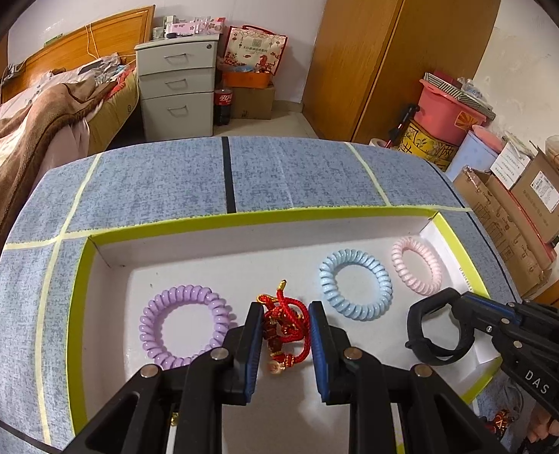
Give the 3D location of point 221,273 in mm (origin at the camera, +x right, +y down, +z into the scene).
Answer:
(-36, 28, 142)

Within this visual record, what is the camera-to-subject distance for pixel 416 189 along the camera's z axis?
0.251 metres

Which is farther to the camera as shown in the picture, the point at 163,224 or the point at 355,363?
the point at 163,224

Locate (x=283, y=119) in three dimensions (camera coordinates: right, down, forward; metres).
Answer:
(0.021, -0.732, 1.470)

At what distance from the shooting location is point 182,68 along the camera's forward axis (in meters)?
0.835

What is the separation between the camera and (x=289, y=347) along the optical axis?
114mm

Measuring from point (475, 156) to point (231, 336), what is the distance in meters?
1.003

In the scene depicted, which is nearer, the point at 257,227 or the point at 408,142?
the point at 257,227

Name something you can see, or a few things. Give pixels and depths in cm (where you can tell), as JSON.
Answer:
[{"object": "pink coil ring", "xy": [416, 265]}, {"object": "black wristband", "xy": [437, 331], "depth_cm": 13.4}, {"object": "wardrobe", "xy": [395, 55]}, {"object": "purple coil ring", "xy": [184, 325]}, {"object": "red cord bracelet", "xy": [285, 324]}, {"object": "blue coil ring", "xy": [355, 284]}]

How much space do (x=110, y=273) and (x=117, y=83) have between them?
3.729 feet

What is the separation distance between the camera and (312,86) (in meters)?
1.322

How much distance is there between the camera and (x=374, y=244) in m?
0.178

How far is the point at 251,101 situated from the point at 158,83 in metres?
0.593

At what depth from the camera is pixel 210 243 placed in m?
0.140

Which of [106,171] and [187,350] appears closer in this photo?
[187,350]

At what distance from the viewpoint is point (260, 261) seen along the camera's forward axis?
0.498ft

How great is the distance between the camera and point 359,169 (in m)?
0.247

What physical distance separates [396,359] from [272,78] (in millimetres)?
1560
